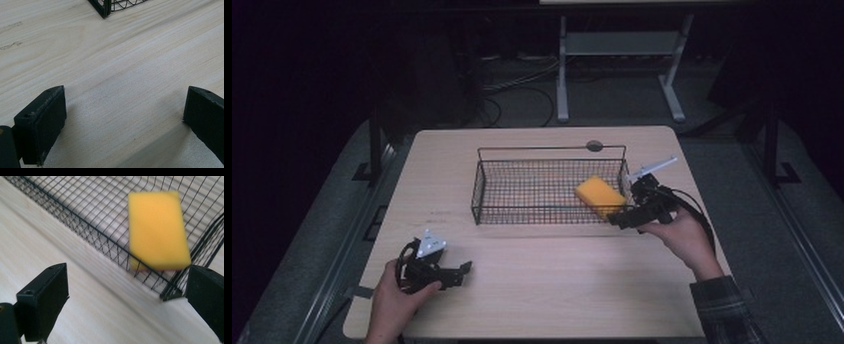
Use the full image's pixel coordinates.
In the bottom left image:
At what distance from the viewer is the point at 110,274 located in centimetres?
21.0

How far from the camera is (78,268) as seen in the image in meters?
0.22

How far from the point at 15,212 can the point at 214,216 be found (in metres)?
0.32

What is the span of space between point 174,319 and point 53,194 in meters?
0.27

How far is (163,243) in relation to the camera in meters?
0.18

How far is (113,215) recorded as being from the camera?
239mm

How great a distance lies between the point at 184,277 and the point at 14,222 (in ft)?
0.90

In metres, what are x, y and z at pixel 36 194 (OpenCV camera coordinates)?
(-0.131, -0.113, 0.260)

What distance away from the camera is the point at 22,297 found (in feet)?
0.19

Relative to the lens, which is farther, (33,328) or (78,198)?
(78,198)

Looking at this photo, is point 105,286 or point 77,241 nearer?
point 105,286

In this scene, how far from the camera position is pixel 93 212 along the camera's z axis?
24.3 cm

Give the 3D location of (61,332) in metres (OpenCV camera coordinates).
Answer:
(-0.063, 0.091, 0.190)

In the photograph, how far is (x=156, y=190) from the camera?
0.25m

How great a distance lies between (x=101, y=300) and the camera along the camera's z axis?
20.0cm

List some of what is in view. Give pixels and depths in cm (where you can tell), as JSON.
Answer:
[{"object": "yellow sponge", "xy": [159, 230], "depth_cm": 18.8}, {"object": "black wire basket", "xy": [68, 209]}]

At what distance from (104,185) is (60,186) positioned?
7.9cm

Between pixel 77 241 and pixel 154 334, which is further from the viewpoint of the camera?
pixel 77 241
